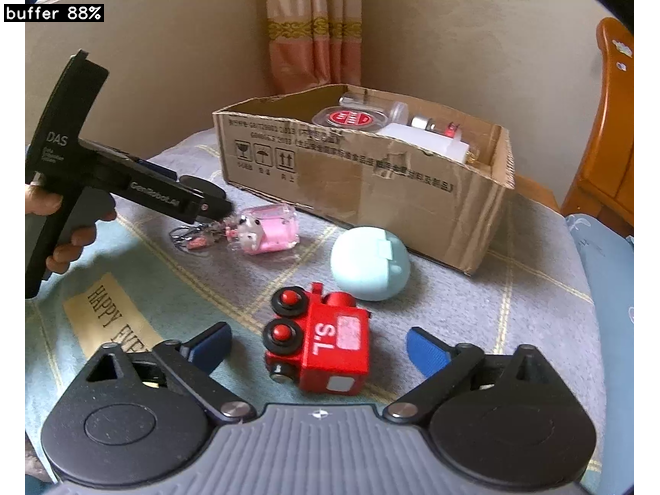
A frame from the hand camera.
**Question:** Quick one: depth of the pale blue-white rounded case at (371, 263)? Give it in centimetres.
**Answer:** 16.8 cm

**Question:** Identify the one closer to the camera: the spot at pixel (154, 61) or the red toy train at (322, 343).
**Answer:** the red toy train at (322, 343)

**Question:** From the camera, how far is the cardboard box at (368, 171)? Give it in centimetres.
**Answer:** 18.3 cm

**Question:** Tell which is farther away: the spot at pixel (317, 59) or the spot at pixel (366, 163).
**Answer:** the spot at pixel (317, 59)

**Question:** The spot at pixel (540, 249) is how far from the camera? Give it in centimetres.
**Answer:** 21.9 cm

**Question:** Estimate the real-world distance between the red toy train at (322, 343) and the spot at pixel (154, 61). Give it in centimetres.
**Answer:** 64.6 cm

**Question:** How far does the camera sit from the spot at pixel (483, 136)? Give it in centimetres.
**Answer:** 31.2 cm

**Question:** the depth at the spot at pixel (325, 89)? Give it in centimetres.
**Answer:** 34.5 cm

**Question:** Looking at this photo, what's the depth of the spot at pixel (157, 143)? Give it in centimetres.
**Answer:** 52.6 cm

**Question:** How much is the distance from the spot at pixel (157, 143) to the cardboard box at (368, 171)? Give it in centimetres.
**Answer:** 56.6 cm

